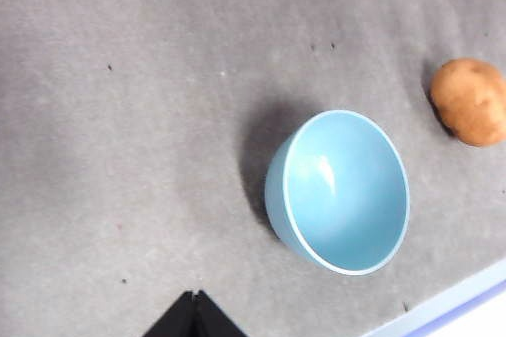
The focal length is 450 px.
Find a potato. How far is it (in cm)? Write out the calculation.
Pixel: (470, 100)
Opposite edges: (467, 58), (467, 143)
Span in the image = 143 − 58 = 85 px
Real span ≈ 8.2 cm
Distance = focal length × real span ÷ span in the image = 450 × 8.2 ÷ 85 = 43.4 cm
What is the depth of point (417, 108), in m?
0.459
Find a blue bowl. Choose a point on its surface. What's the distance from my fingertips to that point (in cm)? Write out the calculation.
Where the fingertips would meet: pixel (197, 323), depth ≈ 12.3 cm
Blue bowl: pixel (339, 190), depth ≈ 38.6 cm
Ahead = object depth − fingertip depth = 38.6 − 12.3 = 26.3 cm
Right of the fingertips ≈ 12.3 cm
Down from the fingertips ≈ -5.0 cm
Total distance = √(ahead² + right² + down²) = √(26.3² + 12.3² + (-5.0)²) = 29.5 cm
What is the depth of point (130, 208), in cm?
31.2
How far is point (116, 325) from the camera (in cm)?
29.8
